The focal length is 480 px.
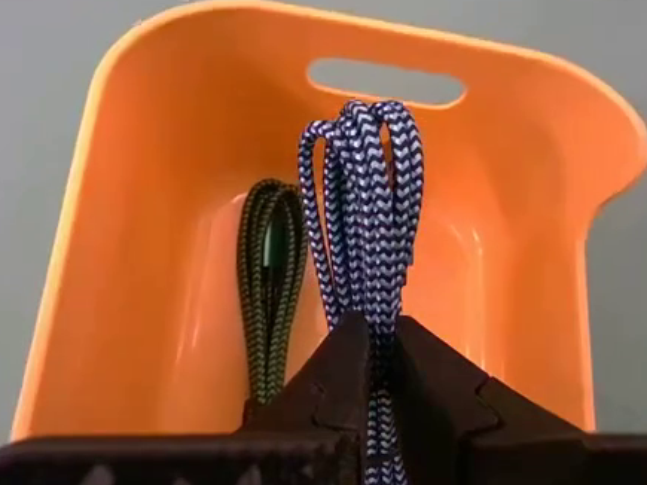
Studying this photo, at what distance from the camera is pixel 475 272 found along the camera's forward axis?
0.202m

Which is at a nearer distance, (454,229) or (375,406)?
(375,406)

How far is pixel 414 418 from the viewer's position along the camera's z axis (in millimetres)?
76

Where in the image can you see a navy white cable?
[363,201]

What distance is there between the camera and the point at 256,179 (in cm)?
19.8

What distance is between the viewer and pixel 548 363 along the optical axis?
0.514ft

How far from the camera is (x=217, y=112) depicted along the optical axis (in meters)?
0.166

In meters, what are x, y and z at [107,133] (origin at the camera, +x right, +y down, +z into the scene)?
(-0.055, -0.028, 0.125)

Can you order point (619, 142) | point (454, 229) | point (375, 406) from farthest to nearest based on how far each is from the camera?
1. point (454, 229)
2. point (619, 142)
3. point (375, 406)

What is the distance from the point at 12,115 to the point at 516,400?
221mm

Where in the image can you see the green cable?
(271, 281)

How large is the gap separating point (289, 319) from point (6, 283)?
108mm

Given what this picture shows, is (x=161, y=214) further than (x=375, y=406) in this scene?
Yes

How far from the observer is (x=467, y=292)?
201mm

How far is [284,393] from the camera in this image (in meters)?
0.067

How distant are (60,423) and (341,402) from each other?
0.079 metres

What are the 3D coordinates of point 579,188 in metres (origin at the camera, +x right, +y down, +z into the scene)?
(0.084, -0.018, 0.156)

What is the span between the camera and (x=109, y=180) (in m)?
0.129

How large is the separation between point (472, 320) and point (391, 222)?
0.379ft
